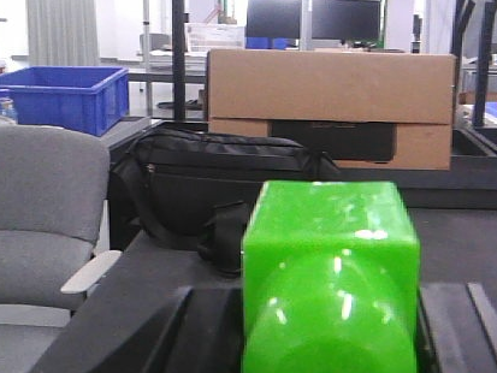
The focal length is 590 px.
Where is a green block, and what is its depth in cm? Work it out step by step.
Location: (330, 248)
Edge pixels: (246, 325), (414, 326)
Size in pixels = sqrt((414 - 246)^2 + (326 - 325)^2) = 168 px
Actual size ≈ 2.5 cm
Distance = focal length * actual size / size in pixels = 590 * 2.5 / 168 = 8.8 cm
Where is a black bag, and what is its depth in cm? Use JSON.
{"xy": [191, 182], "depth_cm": 92.5}
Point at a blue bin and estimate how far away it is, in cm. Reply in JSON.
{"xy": [84, 100], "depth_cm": 156.7}
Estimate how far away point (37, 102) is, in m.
1.56
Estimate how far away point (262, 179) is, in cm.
94.6
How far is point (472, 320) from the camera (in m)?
0.09
